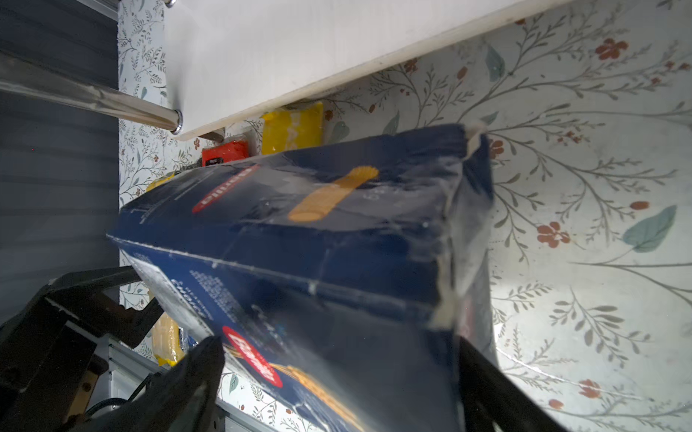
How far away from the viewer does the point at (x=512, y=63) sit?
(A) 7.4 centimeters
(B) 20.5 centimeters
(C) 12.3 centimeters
(B) 20.5 centimeters

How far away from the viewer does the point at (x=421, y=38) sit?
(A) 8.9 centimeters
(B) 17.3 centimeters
(B) 17.3 centimeters

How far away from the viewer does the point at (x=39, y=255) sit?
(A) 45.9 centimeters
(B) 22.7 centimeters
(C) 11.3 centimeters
(A) 45.9 centimeters

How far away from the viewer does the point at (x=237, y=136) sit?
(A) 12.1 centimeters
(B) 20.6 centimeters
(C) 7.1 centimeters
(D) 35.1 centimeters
(D) 35.1 centimeters

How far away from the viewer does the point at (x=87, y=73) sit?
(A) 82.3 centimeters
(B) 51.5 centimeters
(B) 51.5 centimeters

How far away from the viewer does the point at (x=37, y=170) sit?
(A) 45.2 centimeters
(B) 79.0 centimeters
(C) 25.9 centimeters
(A) 45.2 centimeters

